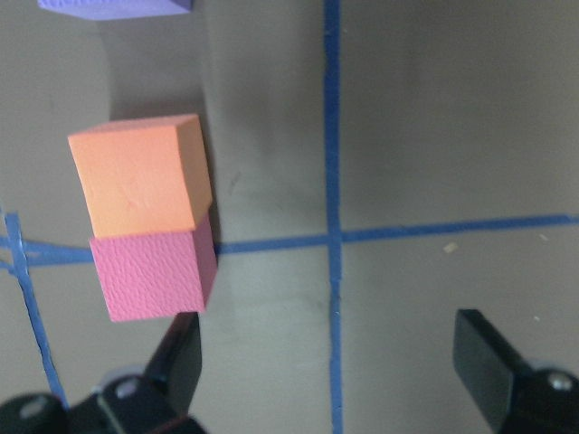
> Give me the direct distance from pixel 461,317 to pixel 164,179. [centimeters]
~14.9cm
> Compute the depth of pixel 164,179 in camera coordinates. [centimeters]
~21.1cm
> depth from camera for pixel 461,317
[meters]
~0.140m
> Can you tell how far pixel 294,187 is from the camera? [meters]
~0.266m
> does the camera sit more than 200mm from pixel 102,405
no
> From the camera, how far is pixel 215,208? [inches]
~10.6in
